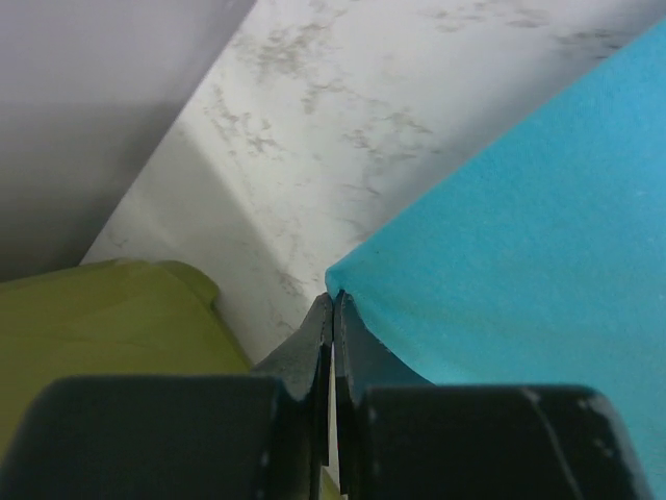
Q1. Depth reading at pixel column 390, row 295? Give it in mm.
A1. 163 millimeters

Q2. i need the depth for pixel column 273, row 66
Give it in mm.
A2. 200 millimeters

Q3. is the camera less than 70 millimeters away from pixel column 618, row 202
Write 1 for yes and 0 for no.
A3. 0

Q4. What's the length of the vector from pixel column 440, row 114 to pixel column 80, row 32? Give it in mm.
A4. 150 millimeters

